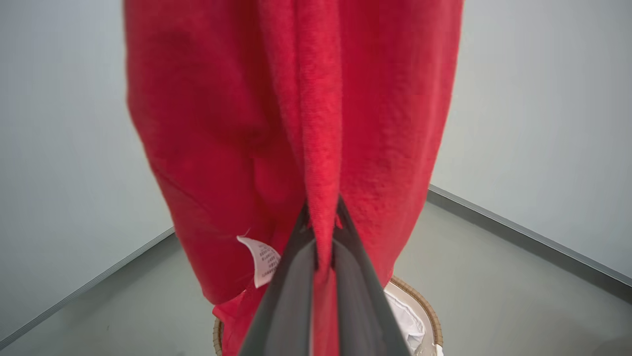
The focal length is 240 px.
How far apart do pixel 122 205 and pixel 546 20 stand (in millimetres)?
779

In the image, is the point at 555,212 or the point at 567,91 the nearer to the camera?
the point at 567,91

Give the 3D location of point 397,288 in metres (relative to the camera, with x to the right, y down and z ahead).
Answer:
(0.128, 0.172, 0.375)

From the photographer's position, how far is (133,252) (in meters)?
0.504

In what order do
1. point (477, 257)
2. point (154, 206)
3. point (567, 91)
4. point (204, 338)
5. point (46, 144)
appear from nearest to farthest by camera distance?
point (46, 144), point (567, 91), point (204, 338), point (154, 206), point (477, 257)

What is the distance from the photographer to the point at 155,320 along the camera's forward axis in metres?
0.474

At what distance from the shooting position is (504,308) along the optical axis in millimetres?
483

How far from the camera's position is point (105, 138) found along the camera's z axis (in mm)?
384

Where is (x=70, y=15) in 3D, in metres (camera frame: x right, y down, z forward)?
(-0.322, -0.213, 0.294)

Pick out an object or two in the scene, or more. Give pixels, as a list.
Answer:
- white label [263, 259]

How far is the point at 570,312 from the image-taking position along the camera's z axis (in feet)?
1.535

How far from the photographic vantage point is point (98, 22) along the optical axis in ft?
1.046

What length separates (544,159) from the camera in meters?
0.439

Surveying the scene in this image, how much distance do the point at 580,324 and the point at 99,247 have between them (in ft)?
3.147

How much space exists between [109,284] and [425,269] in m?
0.716

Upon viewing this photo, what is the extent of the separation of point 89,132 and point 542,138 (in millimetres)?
768

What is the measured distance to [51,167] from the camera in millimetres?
344

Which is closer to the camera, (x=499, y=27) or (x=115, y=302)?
(x=499, y=27)
